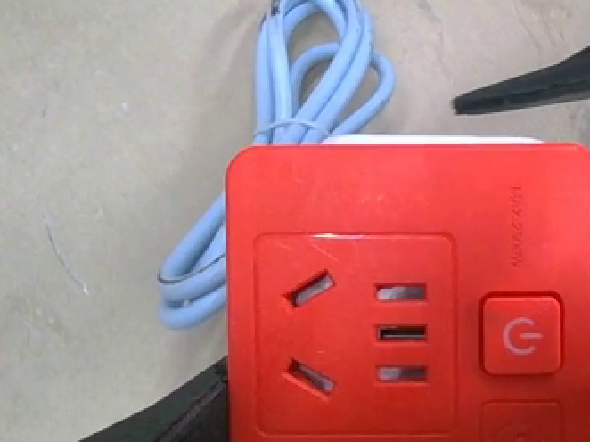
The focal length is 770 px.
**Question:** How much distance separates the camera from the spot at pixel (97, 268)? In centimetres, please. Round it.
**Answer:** about 32 cm

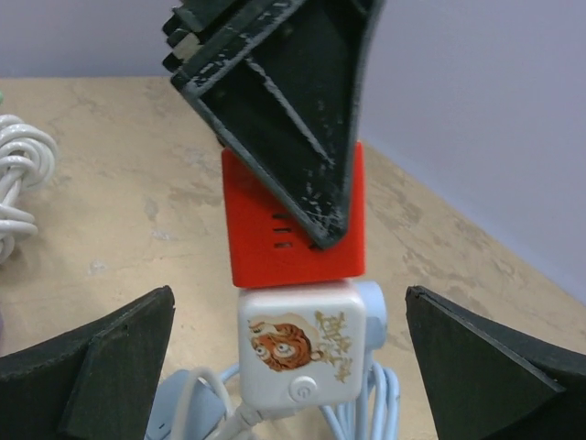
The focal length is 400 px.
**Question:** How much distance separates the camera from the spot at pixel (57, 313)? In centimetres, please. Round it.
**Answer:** about 29 cm

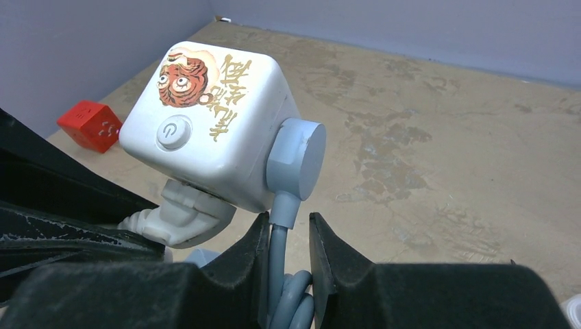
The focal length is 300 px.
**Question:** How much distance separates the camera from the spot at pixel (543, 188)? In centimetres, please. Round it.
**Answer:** about 35 cm

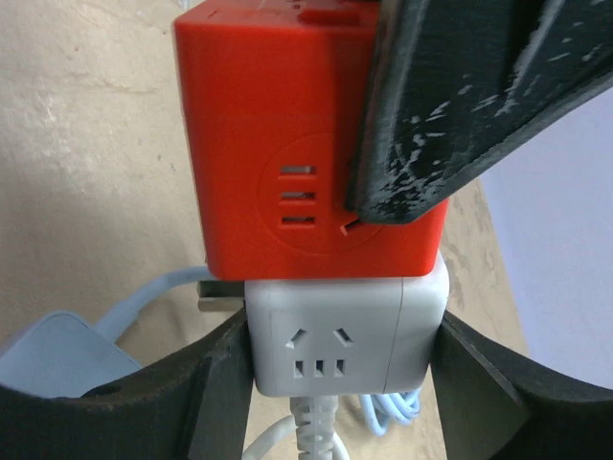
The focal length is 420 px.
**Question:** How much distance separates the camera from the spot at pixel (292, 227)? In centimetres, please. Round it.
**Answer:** about 9 cm

